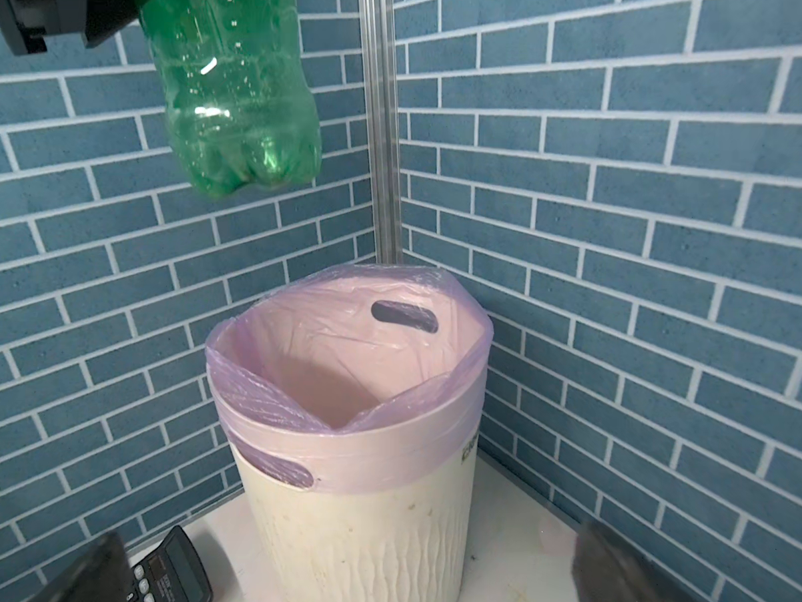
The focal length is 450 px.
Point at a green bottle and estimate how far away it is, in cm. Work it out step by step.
Pixel: (229, 67)
Edges: (157, 68), (298, 35)
Size in the image = sqrt((298 - 157)**2 + (68 - 35)**2) = 145 px
True size ~ 5.7 cm
Depth = focal length * true size / size in the image = 450 * 5.7 / 145 = 17.7 cm
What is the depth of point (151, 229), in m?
0.55
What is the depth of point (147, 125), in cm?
51.9
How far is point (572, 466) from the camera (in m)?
0.58
